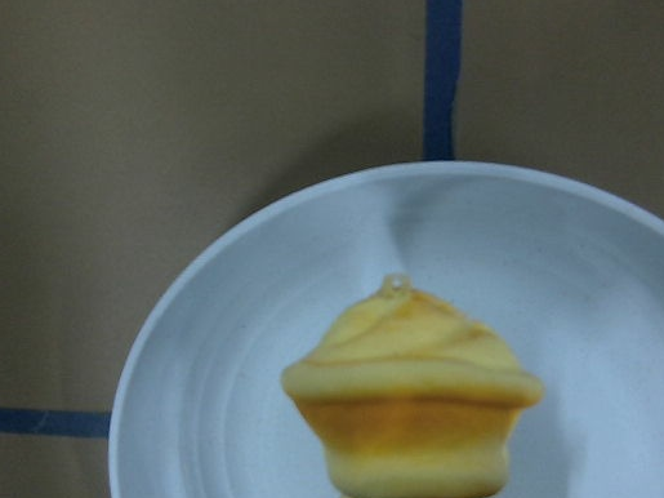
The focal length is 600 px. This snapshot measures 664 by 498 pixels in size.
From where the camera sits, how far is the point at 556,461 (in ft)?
0.622

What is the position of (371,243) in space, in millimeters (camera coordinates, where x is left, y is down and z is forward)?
(-12, -2, 183)

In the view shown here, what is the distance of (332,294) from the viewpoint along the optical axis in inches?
7.47

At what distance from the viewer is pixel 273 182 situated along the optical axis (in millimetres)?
187

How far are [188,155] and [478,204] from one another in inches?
3.55

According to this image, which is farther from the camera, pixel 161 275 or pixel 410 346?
pixel 161 275

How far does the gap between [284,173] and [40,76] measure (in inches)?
3.24

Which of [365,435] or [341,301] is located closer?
[365,435]

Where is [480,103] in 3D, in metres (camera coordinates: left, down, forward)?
(-0.043, -0.042, 0.172)

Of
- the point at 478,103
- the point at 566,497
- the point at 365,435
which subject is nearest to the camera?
the point at 365,435

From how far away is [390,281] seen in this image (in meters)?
0.180

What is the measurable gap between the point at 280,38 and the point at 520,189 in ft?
0.269

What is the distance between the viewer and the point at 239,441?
203 mm

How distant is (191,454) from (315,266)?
76mm

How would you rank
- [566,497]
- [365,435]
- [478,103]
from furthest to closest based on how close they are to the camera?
[566,497], [478,103], [365,435]

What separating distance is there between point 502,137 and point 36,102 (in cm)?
14.5

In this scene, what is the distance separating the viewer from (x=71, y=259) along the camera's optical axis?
0.206m

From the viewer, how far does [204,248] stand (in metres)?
0.196

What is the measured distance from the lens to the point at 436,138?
0.176 metres

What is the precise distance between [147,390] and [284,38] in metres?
0.115

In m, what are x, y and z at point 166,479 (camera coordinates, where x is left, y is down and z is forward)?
(0.054, 0.075, 0.197)

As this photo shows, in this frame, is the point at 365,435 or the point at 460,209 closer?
the point at 365,435

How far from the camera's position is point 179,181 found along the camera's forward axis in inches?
7.58
